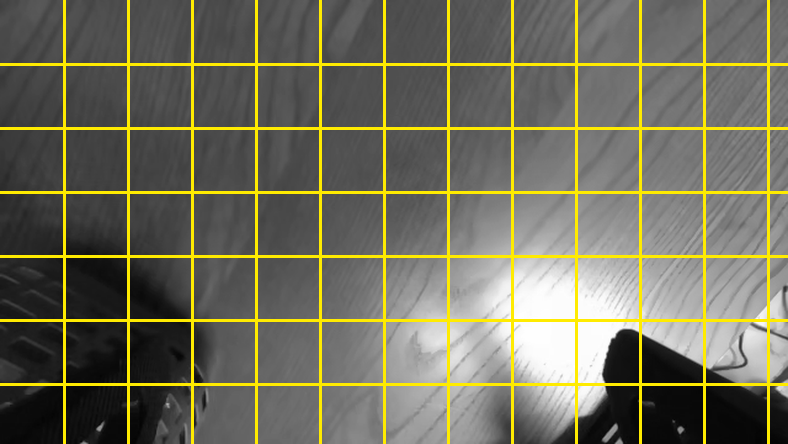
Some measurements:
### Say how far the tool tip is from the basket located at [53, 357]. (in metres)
From the end effector fingertips to the basket located at [53, 357] it is 0.332 m.

